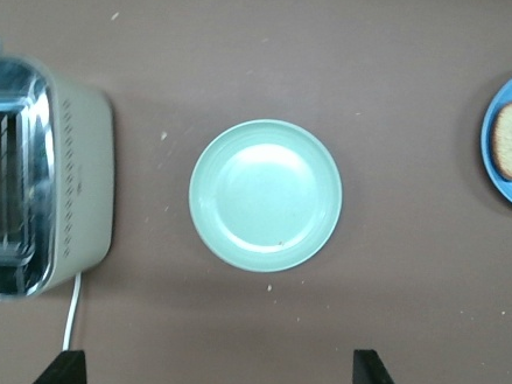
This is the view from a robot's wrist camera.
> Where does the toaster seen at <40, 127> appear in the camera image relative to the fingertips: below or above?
In the camera image, the toaster seen at <40, 127> is above the fingertips.
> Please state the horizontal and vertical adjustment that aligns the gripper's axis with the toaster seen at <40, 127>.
You'd move 19.8 centimetres left and 9.7 centimetres up.
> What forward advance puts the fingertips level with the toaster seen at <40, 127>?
29.0 centimetres along the approach axis.
